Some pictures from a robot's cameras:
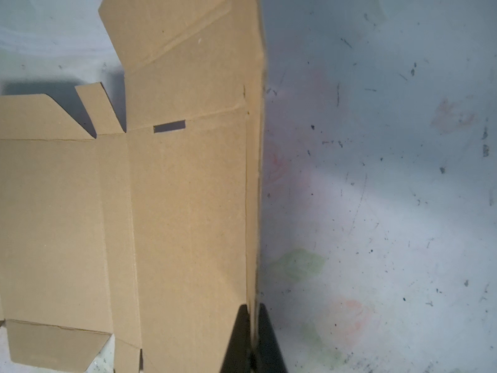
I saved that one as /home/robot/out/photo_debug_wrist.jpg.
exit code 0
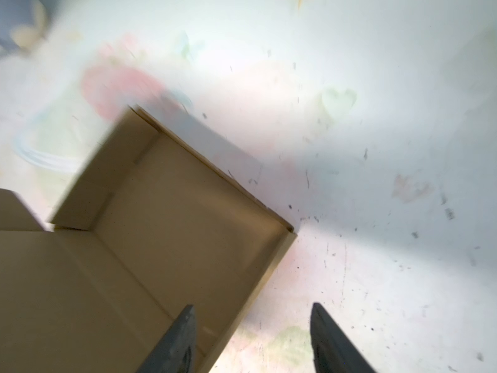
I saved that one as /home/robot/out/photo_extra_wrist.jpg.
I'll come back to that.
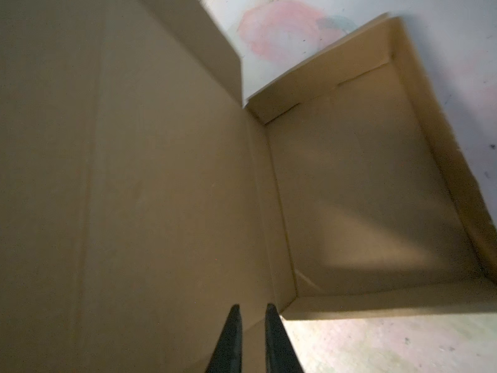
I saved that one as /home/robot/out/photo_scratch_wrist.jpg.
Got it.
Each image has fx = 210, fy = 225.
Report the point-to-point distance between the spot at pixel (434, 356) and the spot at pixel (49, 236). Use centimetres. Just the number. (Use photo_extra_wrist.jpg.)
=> 34.7
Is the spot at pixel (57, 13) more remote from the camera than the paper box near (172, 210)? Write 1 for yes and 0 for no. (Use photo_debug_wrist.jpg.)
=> 1
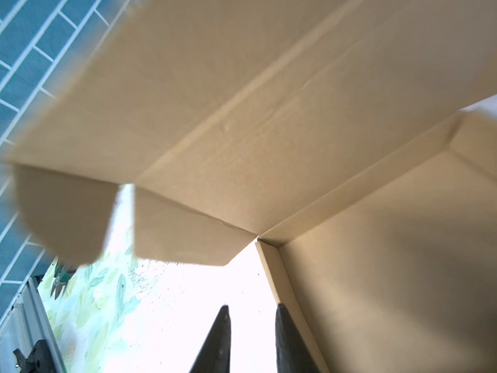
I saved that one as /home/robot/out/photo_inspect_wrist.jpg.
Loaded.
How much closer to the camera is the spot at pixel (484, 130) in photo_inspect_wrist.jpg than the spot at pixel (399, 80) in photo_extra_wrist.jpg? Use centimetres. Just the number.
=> 5.1
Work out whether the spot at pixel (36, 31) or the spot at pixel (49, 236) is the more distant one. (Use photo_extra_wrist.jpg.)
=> spot at pixel (36, 31)
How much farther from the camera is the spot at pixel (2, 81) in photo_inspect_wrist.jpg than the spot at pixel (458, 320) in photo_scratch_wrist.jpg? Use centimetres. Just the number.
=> 29.3
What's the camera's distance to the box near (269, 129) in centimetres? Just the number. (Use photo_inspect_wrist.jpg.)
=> 8.8
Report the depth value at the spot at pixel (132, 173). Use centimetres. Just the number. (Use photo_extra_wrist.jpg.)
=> 25.3
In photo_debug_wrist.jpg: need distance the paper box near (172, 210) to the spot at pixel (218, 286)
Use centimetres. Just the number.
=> 5.8
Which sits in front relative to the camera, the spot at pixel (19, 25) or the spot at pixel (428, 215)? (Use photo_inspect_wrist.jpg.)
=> spot at pixel (428, 215)
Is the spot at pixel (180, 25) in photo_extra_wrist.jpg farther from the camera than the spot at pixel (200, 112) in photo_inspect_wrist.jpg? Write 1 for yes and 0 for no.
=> 1
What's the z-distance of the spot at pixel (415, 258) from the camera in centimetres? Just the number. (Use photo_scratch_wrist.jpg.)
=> 16.6
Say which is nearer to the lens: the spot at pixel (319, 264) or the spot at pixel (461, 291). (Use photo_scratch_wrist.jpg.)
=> spot at pixel (461, 291)
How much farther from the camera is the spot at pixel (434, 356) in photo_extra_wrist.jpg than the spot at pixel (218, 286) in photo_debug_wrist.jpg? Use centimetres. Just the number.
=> 4.2
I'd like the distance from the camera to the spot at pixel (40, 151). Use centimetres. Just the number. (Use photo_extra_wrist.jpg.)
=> 29.5
